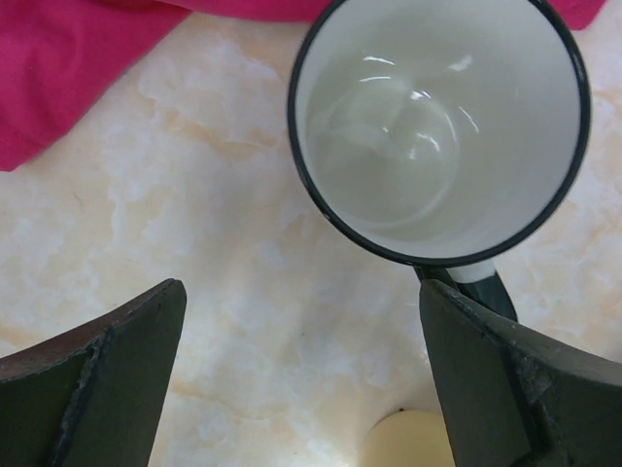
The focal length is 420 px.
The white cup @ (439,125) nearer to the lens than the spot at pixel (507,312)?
No

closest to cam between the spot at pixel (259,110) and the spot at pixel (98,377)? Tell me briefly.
the spot at pixel (98,377)

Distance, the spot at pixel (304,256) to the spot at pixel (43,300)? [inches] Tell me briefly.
About 5.5 inches.

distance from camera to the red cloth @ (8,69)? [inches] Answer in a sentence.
The red cloth @ (8,69) sits about 7.3 inches away.

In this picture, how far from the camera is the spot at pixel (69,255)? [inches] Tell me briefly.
Estimated at 8.5 inches.

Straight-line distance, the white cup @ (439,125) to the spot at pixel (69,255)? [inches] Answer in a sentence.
They're about 8.0 inches apart.

